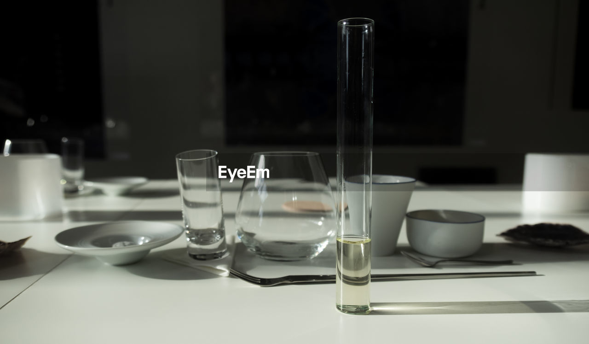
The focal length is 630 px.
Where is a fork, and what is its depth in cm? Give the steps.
Pixel: (372, 277)
Opposite edges: (231, 275), (535, 275)
Apparent span = 535 - 231 = 304 px
Real span ≈ 23.3 cm
Depth = focal length * real span / apparent span = 630 * 23.3 / 304 = 48.3 cm
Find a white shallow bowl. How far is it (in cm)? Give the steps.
Pixel: (118, 240)
Opposite edges: (58, 244), (181, 232)
Apparent span = sqrt((181 - 58)^2 + (244 - 232)^2) = 124 px
Real span ≈ 10.8 cm
Depth = focal length * real span / apparent span = 630 * 10.8 / 124 = 54.9 cm
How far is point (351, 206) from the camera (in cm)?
41.7
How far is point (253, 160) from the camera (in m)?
0.523
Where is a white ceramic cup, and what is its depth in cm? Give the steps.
Pixel: (382, 210)
Opposite edges: (378, 256), (385, 175)
Apparent span = sqrt((385 - 378)^2 + (256 - 175)^2) = 81 px
Real span ≈ 6.9 cm
Depth = focal length * real span / apparent span = 630 * 6.9 / 81 = 53.7 cm
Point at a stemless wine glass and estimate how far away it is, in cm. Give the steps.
Pixel: (286, 206)
Opposite edges: (284, 259), (288, 151)
Apparent span = sqrt((288 - 284)^2 + (259 - 151)^2) = 108 px
Real span ≈ 8.9 cm
Depth = focal length * real span / apparent span = 630 * 8.9 / 108 = 51.9 cm
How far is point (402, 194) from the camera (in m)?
0.531
